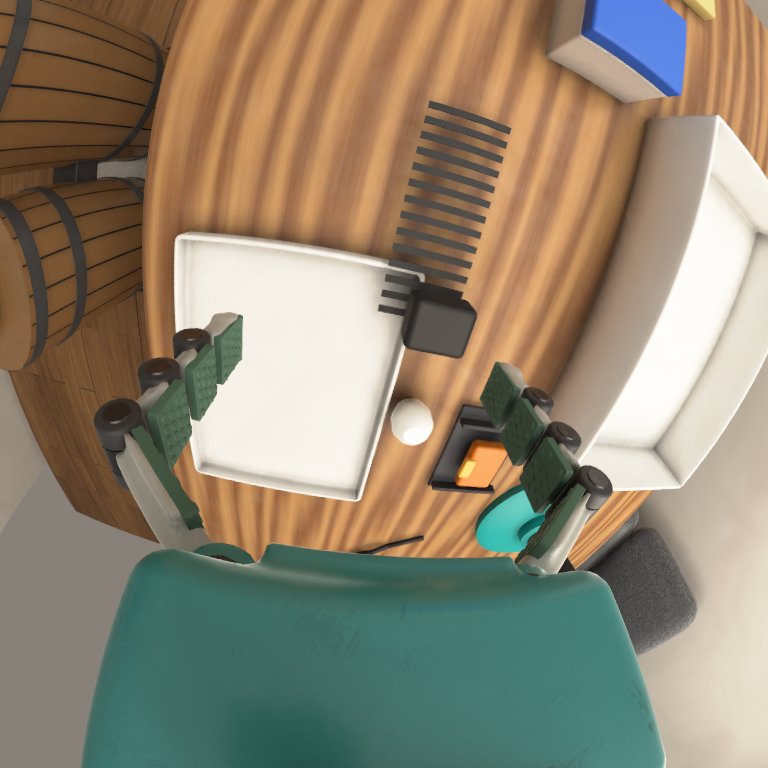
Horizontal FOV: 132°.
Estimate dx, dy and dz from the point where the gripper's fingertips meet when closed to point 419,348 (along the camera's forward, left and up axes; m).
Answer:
(0.200, -0.044, 0.026)

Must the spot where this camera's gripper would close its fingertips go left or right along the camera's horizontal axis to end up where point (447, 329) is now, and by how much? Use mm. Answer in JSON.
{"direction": "right", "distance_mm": 72}

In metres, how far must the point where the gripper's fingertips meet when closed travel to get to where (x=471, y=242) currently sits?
0.288

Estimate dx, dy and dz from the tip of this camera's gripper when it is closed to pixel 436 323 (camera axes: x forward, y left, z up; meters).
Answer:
(0.185, -0.060, 0.050)

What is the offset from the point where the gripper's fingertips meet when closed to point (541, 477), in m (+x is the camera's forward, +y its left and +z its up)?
(-0.044, -0.061, -0.044)

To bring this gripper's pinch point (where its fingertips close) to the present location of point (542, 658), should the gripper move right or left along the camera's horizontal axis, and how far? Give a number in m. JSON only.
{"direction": "right", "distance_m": 0.029}

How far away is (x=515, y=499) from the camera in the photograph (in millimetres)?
593

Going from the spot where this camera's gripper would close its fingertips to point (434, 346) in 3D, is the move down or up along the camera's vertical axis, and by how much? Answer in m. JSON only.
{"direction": "up", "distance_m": 0.028}

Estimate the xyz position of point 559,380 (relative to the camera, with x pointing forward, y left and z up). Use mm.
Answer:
(463, -268, 5)

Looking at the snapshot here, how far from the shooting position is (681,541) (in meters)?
1.071

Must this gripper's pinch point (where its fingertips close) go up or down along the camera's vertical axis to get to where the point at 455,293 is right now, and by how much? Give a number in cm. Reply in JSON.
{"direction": "up", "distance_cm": 9.1}

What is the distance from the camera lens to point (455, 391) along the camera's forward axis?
47.7 cm

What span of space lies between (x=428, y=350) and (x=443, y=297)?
5.9cm

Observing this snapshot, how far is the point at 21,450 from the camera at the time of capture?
1.314 m

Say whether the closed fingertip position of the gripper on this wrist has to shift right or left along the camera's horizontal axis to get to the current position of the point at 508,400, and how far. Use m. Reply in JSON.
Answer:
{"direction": "right", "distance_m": 0.060}

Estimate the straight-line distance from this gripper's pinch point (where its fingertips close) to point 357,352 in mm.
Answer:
285

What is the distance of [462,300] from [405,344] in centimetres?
8.1

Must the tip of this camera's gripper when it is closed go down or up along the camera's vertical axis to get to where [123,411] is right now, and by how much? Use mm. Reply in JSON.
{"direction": "down", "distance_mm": 19}

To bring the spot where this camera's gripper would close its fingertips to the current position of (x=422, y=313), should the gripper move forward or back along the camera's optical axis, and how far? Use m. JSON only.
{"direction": "forward", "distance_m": 0.179}

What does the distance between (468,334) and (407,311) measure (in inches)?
2.76
